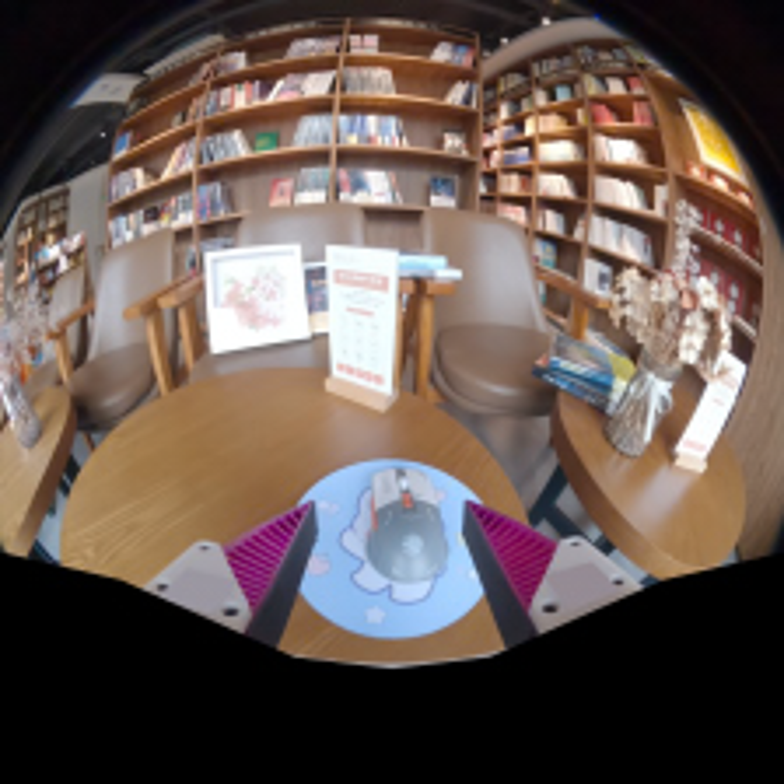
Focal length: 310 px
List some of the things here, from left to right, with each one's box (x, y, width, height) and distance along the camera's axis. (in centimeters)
1. brown leather chair: [189, 203, 175, 179], 87.2 cm
2. white framed picture: [203, 245, 109, 109], 76.1 cm
3. round blue mouse pad: [298, 458, 185, 182], 22.1 cm
4. white menu sign: [326, 245, 73, 151], 35.7 cm
5. stack of books: [336, 168, 66, 35], 144.1 cm
6. gray computer mouse: [368, 469, 80, 112], 21.6 cm
7. brown leather chair: [424, 210, 132, 206], 95.7 cm
8. stack of books: [532, 332, 105, 81], 47.8 cm
9. glass vase: [606, 350, 76, 108], 31.6 cm

